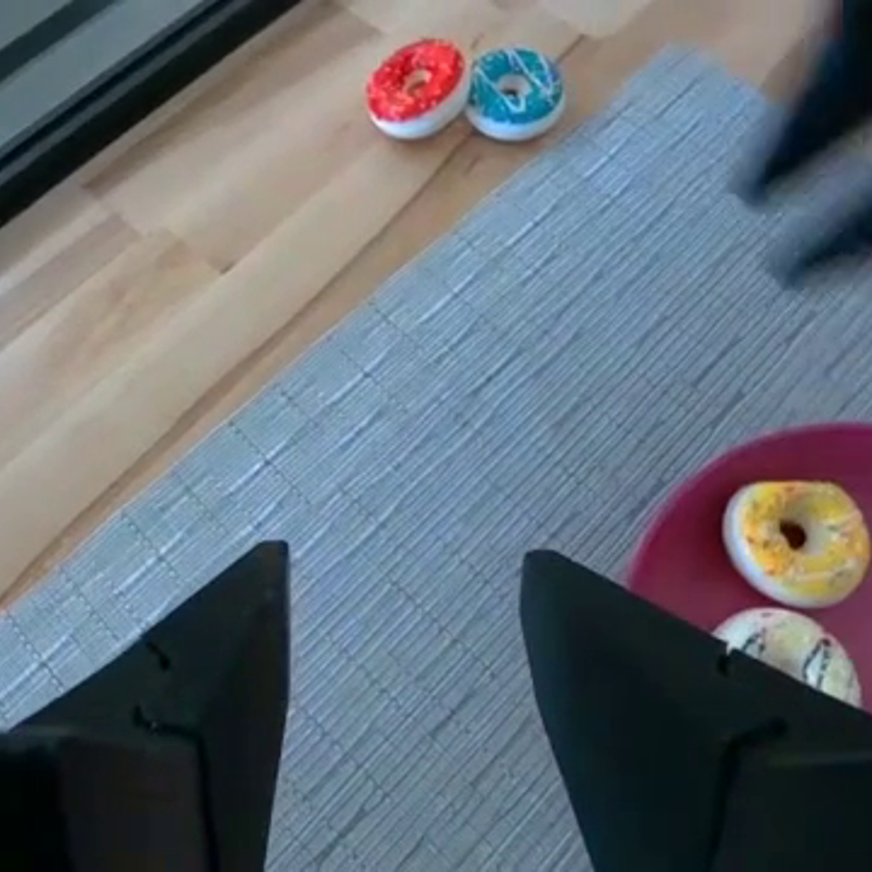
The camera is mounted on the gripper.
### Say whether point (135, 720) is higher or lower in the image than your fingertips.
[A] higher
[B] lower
[B]

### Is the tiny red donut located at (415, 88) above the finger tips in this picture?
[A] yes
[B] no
[A]

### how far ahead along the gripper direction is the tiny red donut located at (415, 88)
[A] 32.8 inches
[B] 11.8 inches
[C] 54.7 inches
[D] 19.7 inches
[B]

